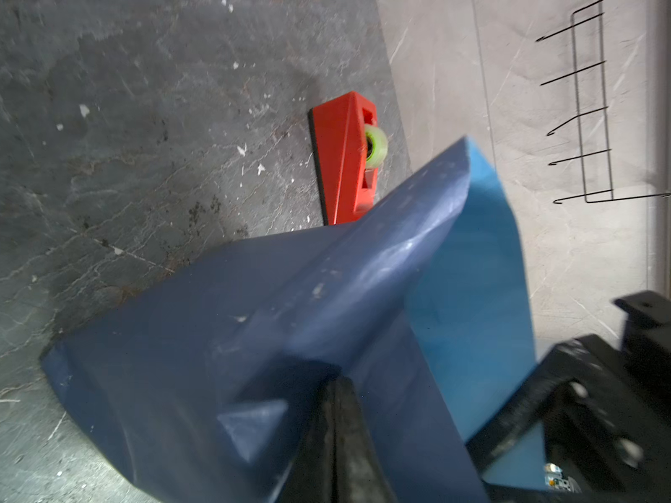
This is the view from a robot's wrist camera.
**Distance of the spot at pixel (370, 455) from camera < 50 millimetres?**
Nope.

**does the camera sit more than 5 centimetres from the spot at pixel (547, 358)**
Yep.

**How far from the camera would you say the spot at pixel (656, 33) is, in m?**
0.48 metres.

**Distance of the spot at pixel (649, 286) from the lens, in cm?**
62 centimetres.

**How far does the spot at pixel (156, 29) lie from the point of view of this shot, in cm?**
20 centimetres.

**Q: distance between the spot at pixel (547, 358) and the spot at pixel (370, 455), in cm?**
9 centimetres.

